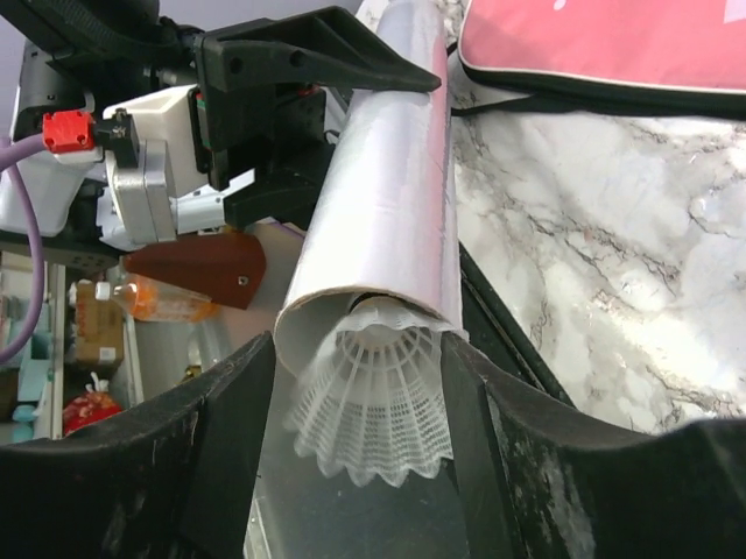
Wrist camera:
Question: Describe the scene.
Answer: A shuttlecock sits at the open end of a pale tube, between the dark fingers of a gripper in the foreground. Another robot gripper holds the tube beside a white marble-patterned surface with a pink bag on it. An orange bottle and other items are visible lower down on the left.

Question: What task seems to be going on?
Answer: Two robot grippers seem to be moving a shuttlecock into or out of a tube.

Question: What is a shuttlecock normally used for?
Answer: It is hit back and forth with rackets in badminton.

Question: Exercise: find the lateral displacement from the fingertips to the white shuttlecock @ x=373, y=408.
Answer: right: 0.2 inches

